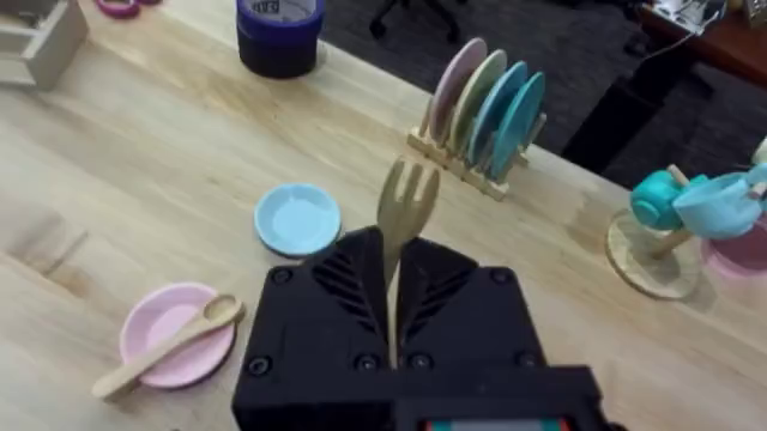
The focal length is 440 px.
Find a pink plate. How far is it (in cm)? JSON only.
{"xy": [470, 58], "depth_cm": 43.5}
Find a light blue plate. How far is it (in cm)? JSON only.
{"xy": [296, 214], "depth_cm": 42.0}
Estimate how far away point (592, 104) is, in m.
2.104
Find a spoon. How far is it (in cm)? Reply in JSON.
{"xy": [219, 313], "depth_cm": 34.3}
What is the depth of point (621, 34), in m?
2.544
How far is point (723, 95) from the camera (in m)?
2.283
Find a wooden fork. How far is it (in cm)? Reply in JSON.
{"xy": [403, 211], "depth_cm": 20.1}
